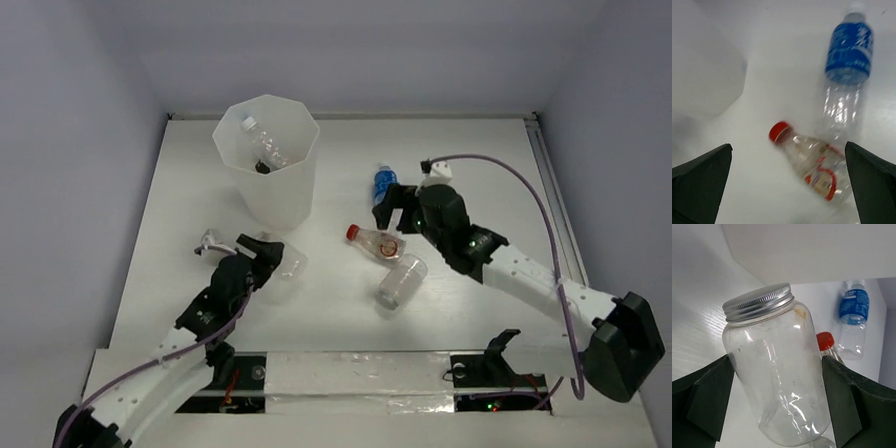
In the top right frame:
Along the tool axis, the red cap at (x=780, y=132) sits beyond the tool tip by 10.3 centimeters.
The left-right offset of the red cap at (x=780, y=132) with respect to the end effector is 1.7 centimeters left.
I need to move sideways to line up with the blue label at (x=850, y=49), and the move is 7.8 centimeters right.
